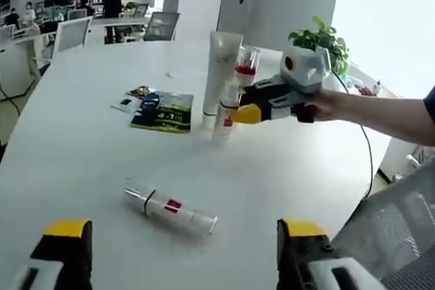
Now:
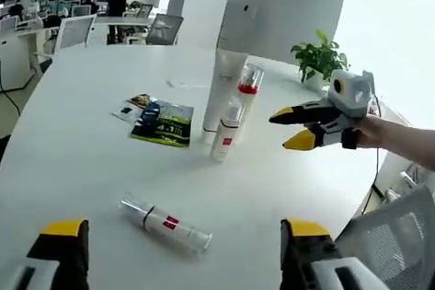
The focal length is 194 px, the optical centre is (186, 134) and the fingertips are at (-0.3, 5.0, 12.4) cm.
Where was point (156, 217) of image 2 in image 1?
[156, 203]
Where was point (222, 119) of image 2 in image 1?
[221, 100]
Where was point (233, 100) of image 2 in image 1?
[231, 80]
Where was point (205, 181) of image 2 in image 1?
[207, 164]
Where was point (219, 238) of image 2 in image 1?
[224, 221]
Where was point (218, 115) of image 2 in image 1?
[217, 97]
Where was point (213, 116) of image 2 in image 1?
[212, 99]
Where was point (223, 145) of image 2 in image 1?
[224, 126]
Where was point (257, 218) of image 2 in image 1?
[263, 198]
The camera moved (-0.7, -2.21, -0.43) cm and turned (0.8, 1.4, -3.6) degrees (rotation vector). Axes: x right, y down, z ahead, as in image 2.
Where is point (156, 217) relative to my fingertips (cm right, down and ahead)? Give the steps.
Match in image 1: (156, 203)
Lens distortion: too large to triangulate
Depth ≈ 21.8 cm
Right of the camera ≈ -3.6 cm
Down from the camera ≈ 10.0 cm
From the fingertips = (right, down, depth) - fingertips = (-3.6, 10.0, 21.8) - (-0.3, 5.0, 12.4) = (-3.3, 5.0, 9.4) cm
Is that point where the fingertips would close? no
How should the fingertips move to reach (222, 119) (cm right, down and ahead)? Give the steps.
Match in image 1: (221, 100)
Lens distortion: small
Without the rotation = (221, 100) rotated by (-0.8, -1.4, 3.6) degrees = (218, 105)
Disparity in y = 105 - 119 = -14 px
Pixels from centre = 105 - 134 = -29 px
Depth = (focal length × move down - pixels from centre × move ahead) / disparity = (194 × (-2.21) - (-29) × (-0.43)) / (-14) = (-428.74 - 12.47) / (-14) = -441.21 / (-14) = 31.5 cm
Right of the camera = (x - centre x) × depth / focal length = (222 - 186) × 31.5 / 194 = 5.8 cm
Down from the camera = (y - centre y) × depth / focal length = (119 - 134) × 31.5 / 194 = -2.4 cm
From the fingertips = (right, down, depth) - fingertips = (5.8, -2.4, 31.5) - (-0.3, 5.0, 12.4) = (6.1, -7.4, 19.1) cm
Is that point where the fingertips would close? no
